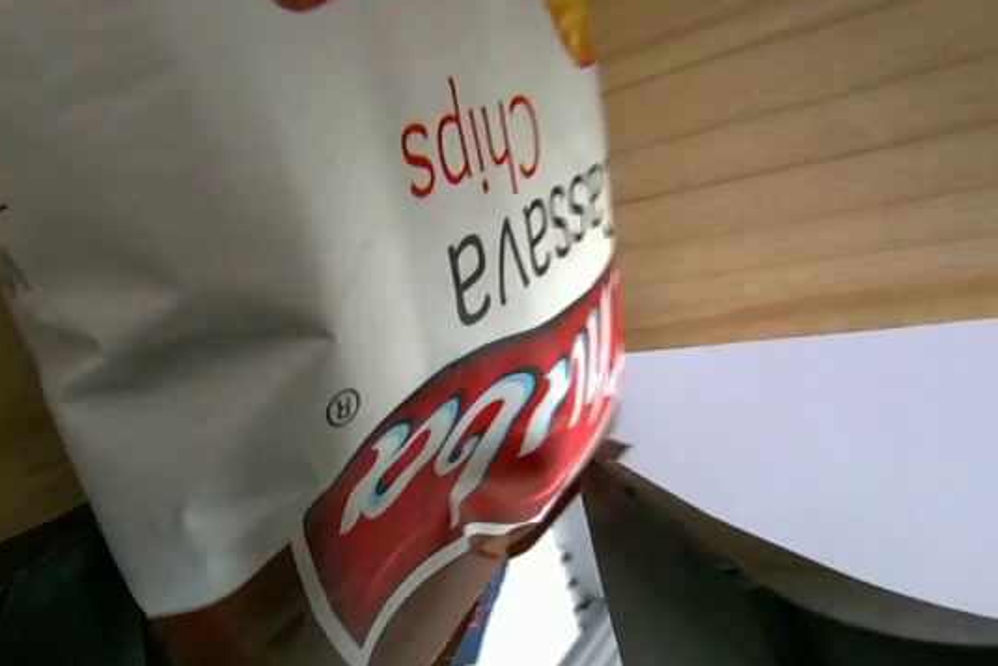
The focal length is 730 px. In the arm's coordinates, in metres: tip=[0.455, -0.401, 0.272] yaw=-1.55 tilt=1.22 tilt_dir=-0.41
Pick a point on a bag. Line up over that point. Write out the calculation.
Bag: pixel (282, 172)
Where the gripper would land: (394, 474)
Offset right in the picture ≈ -0.058 m
Offset up in the picture ≈ 0.034 m
Picture right, in the arm's axes = (cos(yaw), sin(yaw)) = (cos(-1.55), sin(-1.55)) = (0.021, -1.000)
Picture up, in the arm's axes = (-sin(yaw), cos(yaw)) = (1.000, 0.021)
Move = offset right * picture right + offset up * picture up = -0.058 * (0.021, -1.000) + 0.034 * (1.000, 0.021) = (0.033, 0.059) m
Target = tip + move = (0.455, -0.401) + (0.033, 0.059) = (0.488, -0.342) m
Length of the move = sqrt(0.033^2 + 0.059^2) = 0.068 m
Lined up before the move (within 0.02 m)? 0.068 >= 0.02, so no
